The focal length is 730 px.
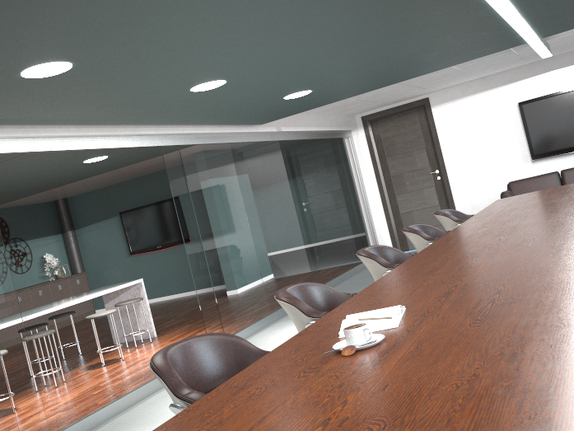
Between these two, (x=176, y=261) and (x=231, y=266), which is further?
(x=176, y=261)

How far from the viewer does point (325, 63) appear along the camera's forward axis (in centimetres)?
520

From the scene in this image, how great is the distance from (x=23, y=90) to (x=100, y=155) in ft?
11.0

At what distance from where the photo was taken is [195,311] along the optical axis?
996 cm

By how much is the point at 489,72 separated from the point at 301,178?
9.99 feet

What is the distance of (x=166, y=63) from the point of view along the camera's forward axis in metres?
3.94

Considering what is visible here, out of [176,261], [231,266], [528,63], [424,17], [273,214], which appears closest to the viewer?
[424,17]

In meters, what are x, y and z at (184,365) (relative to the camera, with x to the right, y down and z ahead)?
(-0.35, 0.50, 2.44)

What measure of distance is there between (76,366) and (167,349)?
5646 millimetres

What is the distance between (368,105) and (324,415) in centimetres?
907

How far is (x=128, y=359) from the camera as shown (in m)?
7.25

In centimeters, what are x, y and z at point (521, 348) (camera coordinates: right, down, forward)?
(51, 29, 162)

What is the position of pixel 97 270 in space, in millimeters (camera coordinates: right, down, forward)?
(-3507, 1022, 13345)

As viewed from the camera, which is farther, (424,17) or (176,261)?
(176,261)

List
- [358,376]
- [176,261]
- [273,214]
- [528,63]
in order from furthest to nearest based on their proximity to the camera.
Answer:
[176,261]
[528,63]
[273,214]
[358,376]

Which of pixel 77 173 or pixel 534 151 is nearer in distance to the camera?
pixel 77 173

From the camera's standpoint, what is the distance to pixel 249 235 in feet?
24.2

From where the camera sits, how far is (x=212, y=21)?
336cm

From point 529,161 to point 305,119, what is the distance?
3.28 metres

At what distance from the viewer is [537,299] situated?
208 cm

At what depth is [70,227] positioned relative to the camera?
13.3 meters

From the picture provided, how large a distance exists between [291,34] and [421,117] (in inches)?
277

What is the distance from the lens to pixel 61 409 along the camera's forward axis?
5.61m
